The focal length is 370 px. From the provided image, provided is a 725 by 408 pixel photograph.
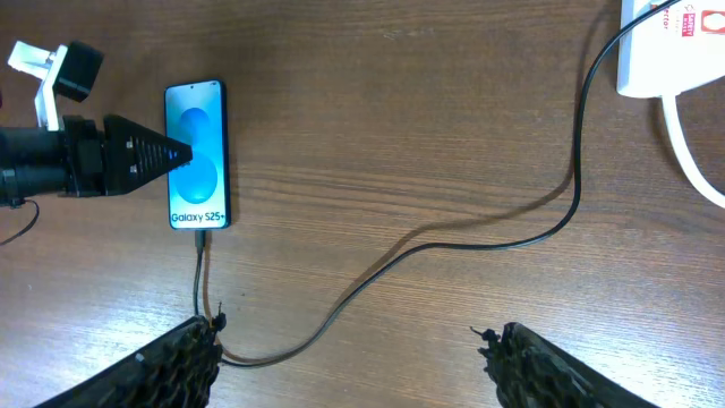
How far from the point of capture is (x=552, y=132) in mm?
321

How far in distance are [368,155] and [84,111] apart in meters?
0.368

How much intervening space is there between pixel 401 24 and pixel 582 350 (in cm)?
34.0

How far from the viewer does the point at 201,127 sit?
399 millimetres

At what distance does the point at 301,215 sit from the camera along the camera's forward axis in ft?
1.244

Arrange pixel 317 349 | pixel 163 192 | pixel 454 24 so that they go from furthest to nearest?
pixel 163 192 > pixel 317 349 > pixel 454 24

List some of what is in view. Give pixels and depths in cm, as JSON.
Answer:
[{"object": "socket", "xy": [680, 51], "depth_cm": 27.4}]

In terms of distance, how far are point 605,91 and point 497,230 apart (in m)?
0.149

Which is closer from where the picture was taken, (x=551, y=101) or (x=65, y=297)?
(x=551, y=101)

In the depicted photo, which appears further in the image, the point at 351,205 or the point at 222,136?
the point at 222,136

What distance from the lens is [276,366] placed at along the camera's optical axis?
0.386m

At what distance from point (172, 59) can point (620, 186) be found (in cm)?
47.3

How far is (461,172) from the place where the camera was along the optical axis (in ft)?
1.116

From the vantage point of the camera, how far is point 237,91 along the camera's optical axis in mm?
398

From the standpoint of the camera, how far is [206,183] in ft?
1.305

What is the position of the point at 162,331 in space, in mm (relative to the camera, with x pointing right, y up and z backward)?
(-227, -149, -422)

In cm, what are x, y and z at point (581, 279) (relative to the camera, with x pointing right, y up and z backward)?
(19.2, -6.6, -31.6)

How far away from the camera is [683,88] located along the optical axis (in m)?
0.286
